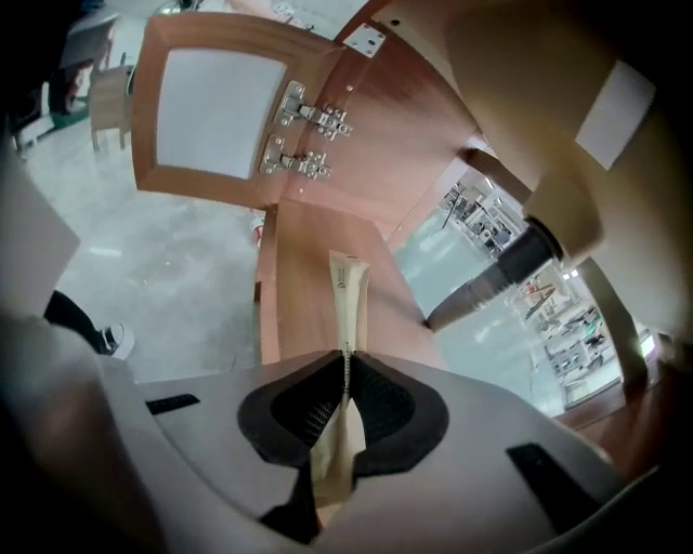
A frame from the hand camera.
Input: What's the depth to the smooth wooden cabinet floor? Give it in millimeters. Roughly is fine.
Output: 201 millimetres.
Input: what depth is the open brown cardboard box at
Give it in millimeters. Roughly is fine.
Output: Not visible.
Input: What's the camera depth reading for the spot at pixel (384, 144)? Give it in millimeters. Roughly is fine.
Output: 246 millimetres.
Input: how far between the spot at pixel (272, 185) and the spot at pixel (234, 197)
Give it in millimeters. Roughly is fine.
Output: 69 millimetres.
